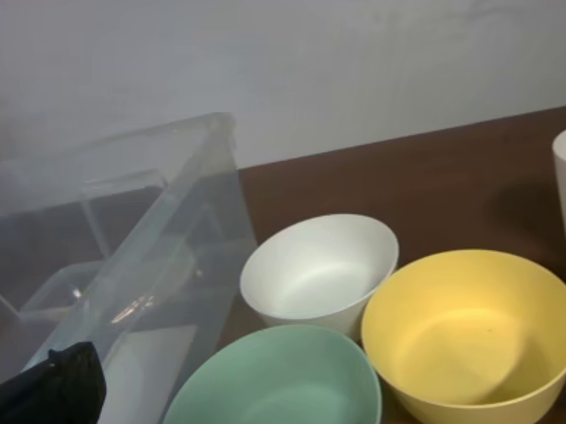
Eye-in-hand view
[request] Does the yellow bowl at (471, 321) appear to the left or to the right of the green bowl at (280, 398) in the frame?
A. right
B. left
[reply] A
[request] Which is it in the photo: is the yellow bowl at (471, 321) to the left or to the right of the white bowl at (316, 270)?
A. left
B. right
[reply] B
[request] To be placed on the yellow bowl at (471, 321), does the green bowl at (280, 398) have to go down or up in the frame?
A. down
B. up
[reply] B
